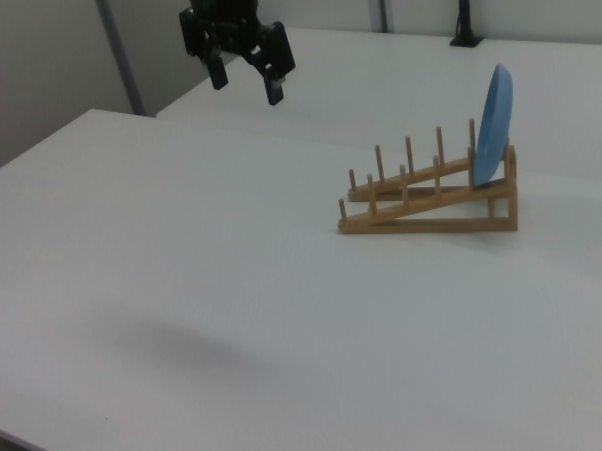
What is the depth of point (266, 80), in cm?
82.0
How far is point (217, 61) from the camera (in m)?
0.873
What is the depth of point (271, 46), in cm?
77.9
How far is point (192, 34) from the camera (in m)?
0.845
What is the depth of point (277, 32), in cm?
78.1
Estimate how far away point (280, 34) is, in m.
0.786
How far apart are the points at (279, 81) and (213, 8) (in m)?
0.117
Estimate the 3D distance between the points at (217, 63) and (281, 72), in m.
0.120
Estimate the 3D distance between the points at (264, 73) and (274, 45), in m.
0.045
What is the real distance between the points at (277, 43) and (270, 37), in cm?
1.6
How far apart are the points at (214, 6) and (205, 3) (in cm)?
1.1
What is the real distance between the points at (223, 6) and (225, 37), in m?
0.058
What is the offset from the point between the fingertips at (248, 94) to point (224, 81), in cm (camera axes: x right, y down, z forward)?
-3.4, -1.9, 2.0
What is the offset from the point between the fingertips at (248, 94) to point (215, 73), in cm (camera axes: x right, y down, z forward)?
-4.2, -2.6, 0.2
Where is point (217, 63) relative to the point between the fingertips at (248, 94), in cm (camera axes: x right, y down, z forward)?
-3.9, -3.9, 0.1
